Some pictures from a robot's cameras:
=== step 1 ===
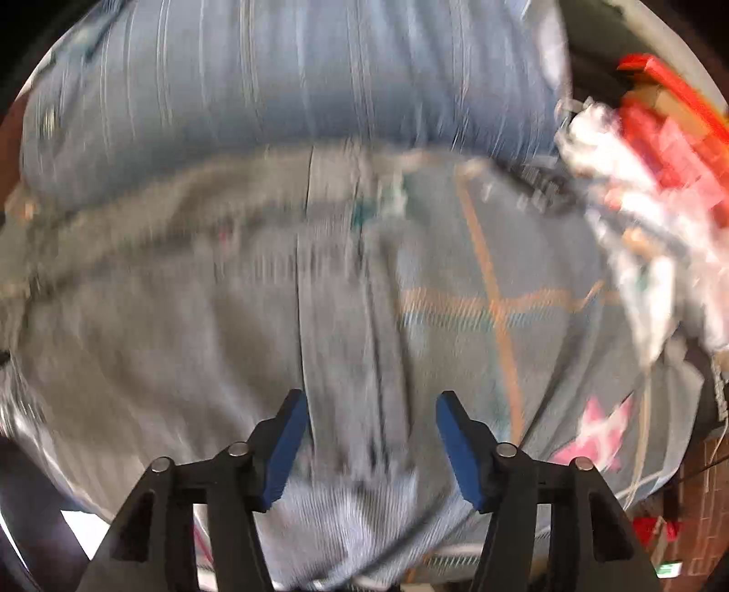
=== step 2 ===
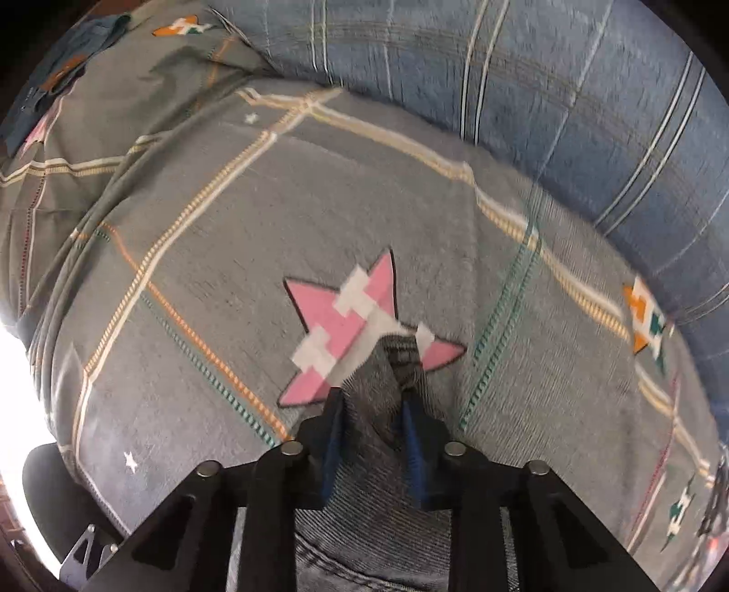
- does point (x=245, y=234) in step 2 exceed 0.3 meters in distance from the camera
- No
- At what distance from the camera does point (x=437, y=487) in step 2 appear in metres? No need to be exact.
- 0.07 meters
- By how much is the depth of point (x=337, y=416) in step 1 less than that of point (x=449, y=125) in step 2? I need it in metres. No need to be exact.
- 0.04 meters
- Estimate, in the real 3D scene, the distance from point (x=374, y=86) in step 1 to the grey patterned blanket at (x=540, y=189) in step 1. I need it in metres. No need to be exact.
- 0.28 meters
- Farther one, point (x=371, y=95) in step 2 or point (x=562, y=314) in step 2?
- Point (x=371, y=95) in step 2
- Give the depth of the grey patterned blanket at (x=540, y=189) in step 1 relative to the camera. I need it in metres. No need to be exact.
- 0.29 meters
